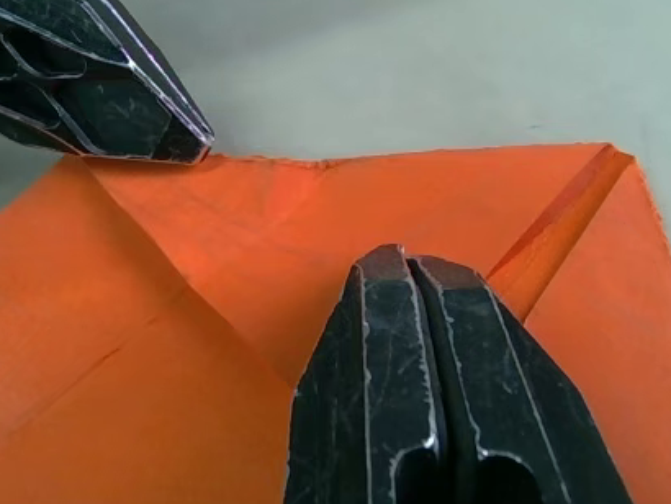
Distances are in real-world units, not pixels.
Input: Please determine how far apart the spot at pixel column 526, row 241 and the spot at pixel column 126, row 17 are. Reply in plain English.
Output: That's roughly 3.2 in.
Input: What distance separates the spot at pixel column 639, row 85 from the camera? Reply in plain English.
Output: I'd say 5.3 in.
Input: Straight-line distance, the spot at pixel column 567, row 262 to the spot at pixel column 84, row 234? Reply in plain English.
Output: That's roughly 3.4 in.
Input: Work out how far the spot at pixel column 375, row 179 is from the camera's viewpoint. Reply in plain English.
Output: It's about 4.7 in away.
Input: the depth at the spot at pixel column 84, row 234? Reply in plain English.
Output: It's 4.7 in away.
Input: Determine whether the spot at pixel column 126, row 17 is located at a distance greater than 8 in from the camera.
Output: No.
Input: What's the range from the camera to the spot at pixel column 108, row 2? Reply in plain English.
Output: Close to 4.3 in.
